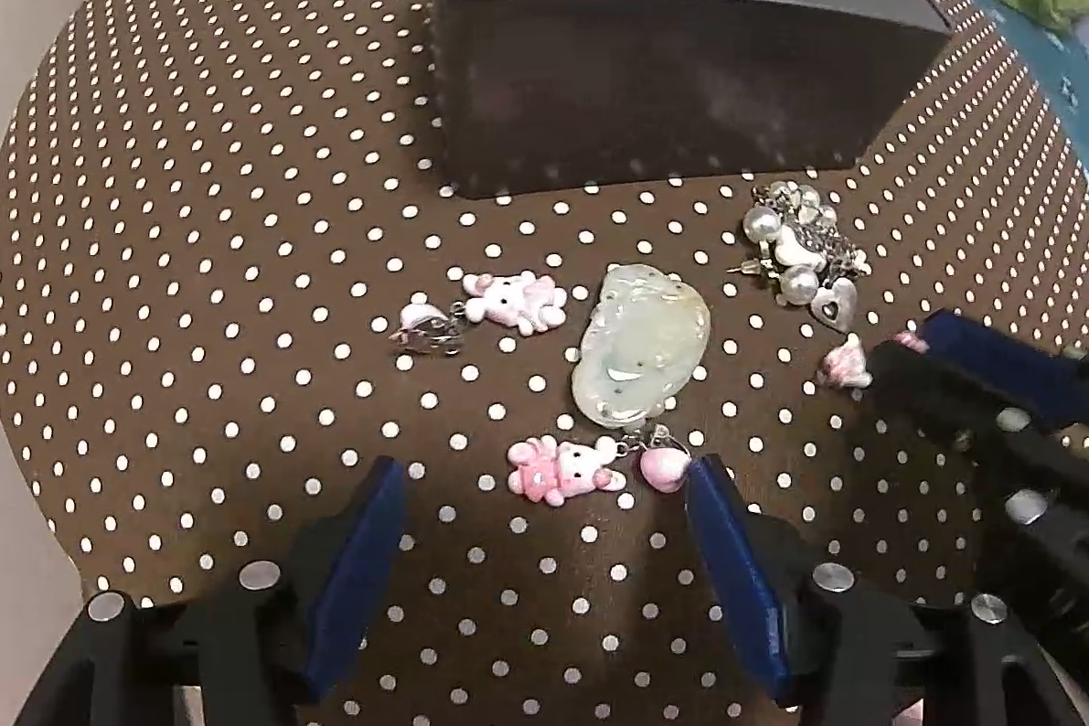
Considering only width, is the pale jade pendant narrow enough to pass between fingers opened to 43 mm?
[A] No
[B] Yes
B

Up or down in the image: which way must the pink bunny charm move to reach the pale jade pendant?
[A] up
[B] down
A

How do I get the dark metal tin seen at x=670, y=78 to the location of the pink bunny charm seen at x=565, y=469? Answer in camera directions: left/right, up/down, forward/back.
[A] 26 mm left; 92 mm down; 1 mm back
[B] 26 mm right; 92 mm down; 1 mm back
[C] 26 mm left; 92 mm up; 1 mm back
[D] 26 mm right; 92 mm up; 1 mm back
A

